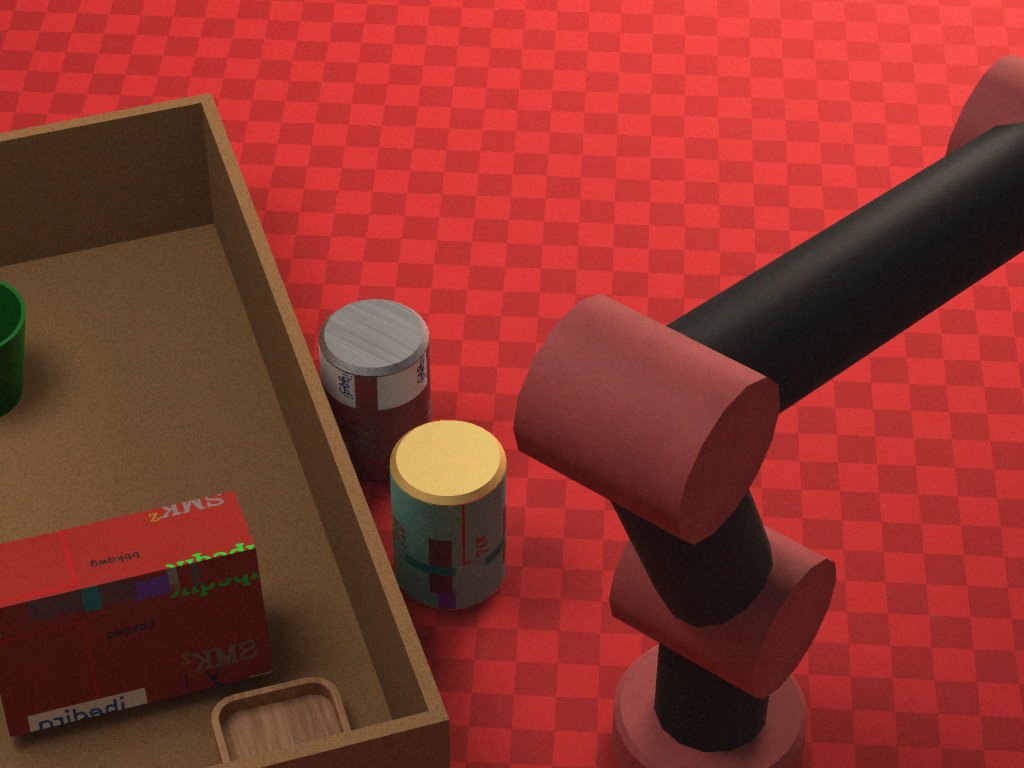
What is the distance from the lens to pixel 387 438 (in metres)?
1.665

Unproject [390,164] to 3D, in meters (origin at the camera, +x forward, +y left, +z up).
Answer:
(1.939, 0.095, 0.172)

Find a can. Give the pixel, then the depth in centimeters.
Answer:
[375, 379], 162.4 centimeters

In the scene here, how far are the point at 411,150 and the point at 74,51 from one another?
1.012ft

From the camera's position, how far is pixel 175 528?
5.009 feet

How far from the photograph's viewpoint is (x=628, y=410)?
3.891 ft

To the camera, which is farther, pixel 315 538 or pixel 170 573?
pixel 315 538

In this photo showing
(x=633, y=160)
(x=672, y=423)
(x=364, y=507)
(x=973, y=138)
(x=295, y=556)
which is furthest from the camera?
(x=633, y=160)

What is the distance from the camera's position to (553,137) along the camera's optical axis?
1964mm

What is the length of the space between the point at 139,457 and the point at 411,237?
29.6 cm

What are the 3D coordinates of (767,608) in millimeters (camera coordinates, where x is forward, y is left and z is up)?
(1384, -143, -126)

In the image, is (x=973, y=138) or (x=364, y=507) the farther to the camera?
(x=364, y=507)

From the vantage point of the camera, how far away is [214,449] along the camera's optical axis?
1716mm

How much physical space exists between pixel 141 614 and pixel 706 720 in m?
0.349

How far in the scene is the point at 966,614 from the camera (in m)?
1.619

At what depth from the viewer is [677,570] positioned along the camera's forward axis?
4.343 ft

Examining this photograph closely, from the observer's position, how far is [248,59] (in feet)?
6.669

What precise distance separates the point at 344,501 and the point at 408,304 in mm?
309
